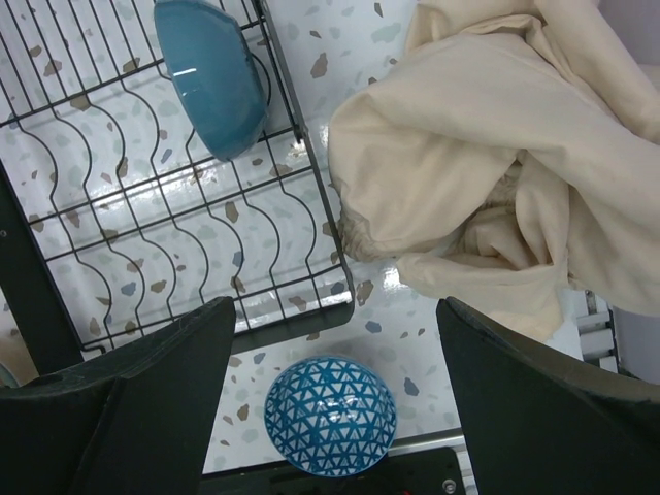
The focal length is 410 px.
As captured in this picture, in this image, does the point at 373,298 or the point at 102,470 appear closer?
the point at 102,470

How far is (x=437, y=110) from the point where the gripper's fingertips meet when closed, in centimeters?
16.2

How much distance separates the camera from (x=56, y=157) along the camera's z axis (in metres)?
0.390

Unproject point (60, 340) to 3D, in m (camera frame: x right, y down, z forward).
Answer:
(-0.263, 0.082, 0.380)

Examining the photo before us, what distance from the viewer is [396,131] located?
0.962ft

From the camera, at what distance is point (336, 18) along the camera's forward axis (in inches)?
13.66

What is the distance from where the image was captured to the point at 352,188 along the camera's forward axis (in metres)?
0.305

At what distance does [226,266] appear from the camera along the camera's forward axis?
1.302 feet

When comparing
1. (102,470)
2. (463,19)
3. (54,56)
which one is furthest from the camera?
(54,56)

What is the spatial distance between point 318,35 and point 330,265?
0.672ft

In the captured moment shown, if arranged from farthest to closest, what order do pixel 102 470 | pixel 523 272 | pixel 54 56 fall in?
pixel 54 56 → pixel 523 272 → pixel 102 470

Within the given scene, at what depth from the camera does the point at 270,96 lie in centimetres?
36.1

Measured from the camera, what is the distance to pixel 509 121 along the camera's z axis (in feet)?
0.762

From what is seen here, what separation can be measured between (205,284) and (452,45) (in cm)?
29.9

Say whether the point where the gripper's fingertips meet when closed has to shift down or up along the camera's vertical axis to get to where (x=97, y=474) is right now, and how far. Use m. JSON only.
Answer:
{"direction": "down", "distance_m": 0.020}

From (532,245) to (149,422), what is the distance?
0.256 m

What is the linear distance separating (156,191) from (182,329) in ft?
1.054

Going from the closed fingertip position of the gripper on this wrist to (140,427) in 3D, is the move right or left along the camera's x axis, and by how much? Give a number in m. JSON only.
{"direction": "left", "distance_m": 0.038}

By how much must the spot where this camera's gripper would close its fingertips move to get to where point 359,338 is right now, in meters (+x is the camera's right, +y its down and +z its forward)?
(0.022, 0.066, 0.251)

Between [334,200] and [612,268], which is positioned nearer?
[612,268]

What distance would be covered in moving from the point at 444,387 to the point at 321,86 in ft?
1.017

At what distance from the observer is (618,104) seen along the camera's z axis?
0.258 metres

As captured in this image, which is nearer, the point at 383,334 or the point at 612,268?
the point at 612,268

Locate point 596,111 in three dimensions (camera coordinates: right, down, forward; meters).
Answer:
(0.149, -0.082, 0.231)

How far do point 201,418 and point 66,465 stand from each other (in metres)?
0.053

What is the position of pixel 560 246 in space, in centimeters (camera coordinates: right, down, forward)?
(13.8, -0.4, 25.0)

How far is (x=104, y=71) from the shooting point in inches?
14.59
